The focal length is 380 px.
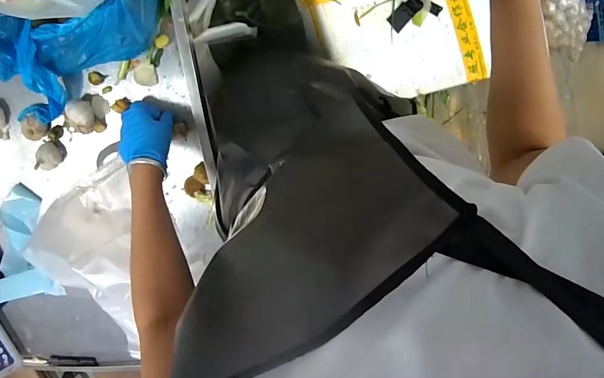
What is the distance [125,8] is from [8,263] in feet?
1.94

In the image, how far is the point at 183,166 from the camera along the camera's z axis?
0.62 meters

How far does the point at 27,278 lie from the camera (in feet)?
2.01

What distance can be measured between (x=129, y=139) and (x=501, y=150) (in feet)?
1.63

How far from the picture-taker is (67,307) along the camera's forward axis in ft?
2.36

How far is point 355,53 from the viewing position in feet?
2.40

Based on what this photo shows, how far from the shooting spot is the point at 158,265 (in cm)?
42.2

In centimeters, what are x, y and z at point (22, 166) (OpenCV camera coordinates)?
(-55.2, -4.1, 58.9)

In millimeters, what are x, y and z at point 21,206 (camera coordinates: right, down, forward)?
(-556, 39, 591)

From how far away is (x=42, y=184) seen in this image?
60.6 cm

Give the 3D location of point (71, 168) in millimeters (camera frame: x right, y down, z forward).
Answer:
(-423, -35, 594)

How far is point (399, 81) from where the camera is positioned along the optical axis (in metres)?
0.77

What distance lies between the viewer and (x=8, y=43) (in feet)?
1.41

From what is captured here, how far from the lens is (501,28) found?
0.29 meters

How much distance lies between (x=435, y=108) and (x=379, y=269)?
1.47 meters
